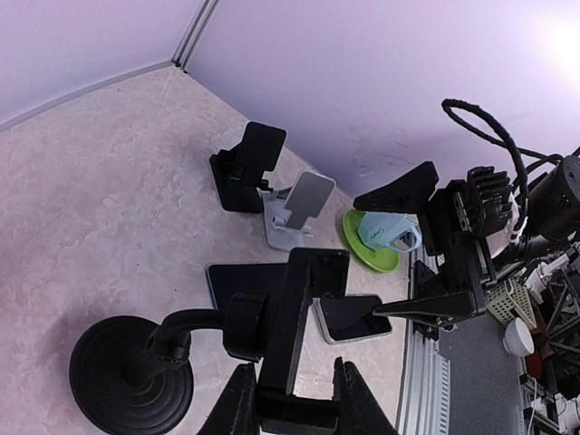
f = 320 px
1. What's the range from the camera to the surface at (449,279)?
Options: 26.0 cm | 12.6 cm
26.0 cm
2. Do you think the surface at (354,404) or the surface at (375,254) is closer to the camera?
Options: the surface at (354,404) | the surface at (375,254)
the surface at (354,404)
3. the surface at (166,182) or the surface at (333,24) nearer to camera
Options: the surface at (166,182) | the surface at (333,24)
the surface at (166,182)
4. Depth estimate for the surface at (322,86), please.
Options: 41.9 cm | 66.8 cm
66.8 cm
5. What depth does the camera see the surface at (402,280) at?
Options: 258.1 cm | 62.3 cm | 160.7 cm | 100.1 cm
62.3 cm
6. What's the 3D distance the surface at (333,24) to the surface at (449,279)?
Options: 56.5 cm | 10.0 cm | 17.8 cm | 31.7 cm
56.5 cm
